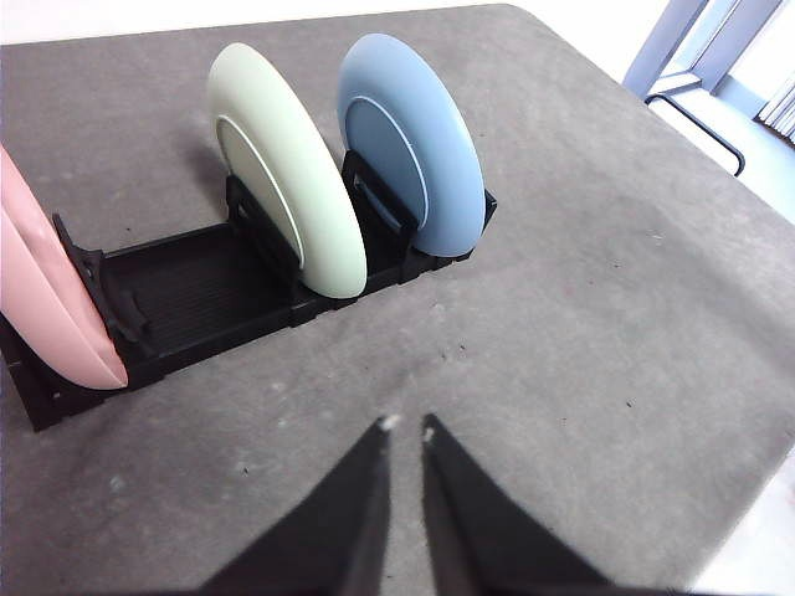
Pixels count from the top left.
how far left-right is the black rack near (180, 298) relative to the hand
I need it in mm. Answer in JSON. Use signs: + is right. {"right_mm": -183}
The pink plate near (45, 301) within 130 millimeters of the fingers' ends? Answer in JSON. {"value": false}
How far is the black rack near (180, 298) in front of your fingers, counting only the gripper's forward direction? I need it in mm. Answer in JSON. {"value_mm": 322}
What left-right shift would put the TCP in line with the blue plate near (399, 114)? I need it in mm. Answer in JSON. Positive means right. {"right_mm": -7}
